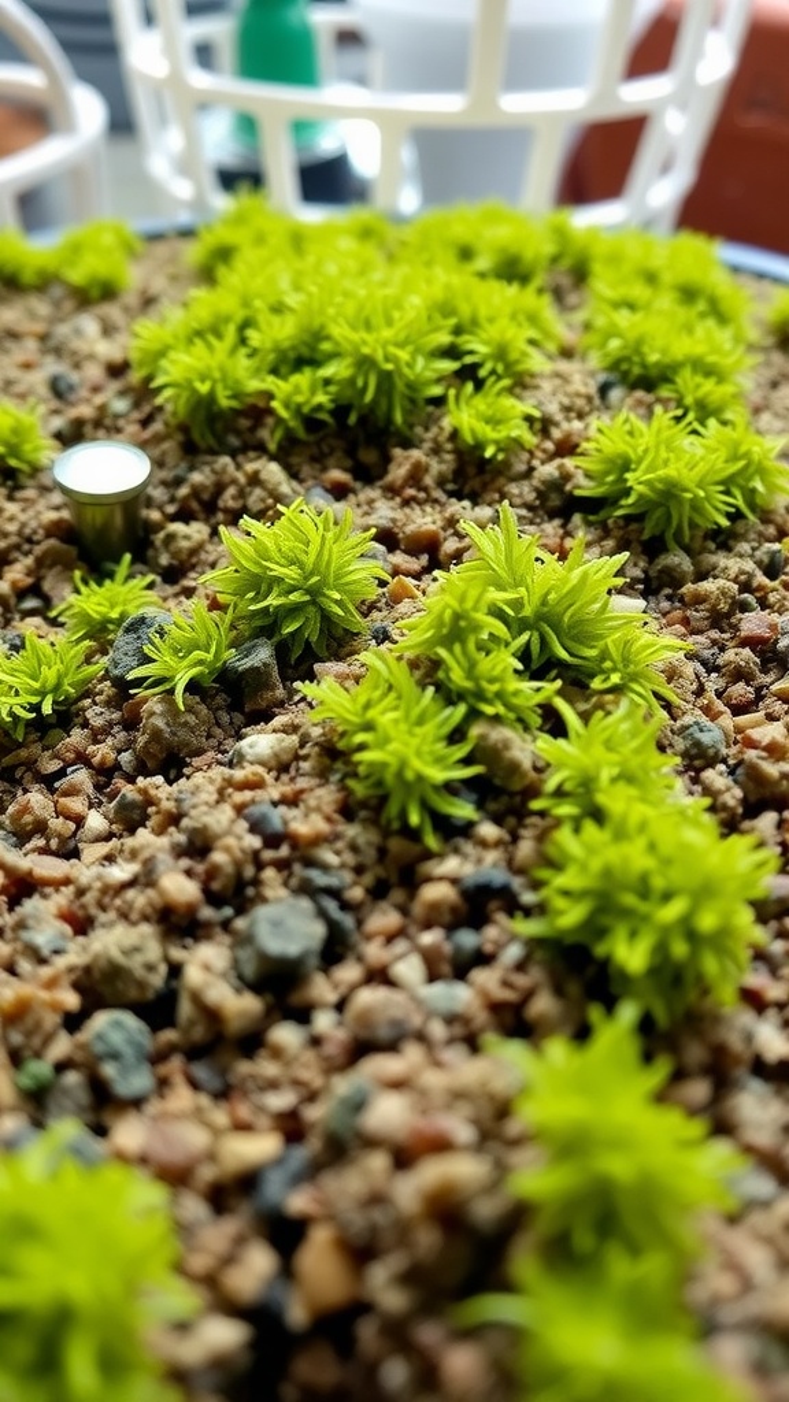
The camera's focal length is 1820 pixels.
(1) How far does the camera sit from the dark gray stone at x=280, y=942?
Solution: 13.4 centimeters
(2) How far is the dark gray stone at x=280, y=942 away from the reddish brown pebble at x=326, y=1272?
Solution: 2.5 centimeters
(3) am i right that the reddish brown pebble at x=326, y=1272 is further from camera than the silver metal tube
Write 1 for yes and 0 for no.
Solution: 0
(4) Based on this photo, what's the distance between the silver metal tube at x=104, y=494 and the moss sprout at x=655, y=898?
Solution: 7.0 centimeters
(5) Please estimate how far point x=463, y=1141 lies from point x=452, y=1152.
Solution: 0.1 centimeters
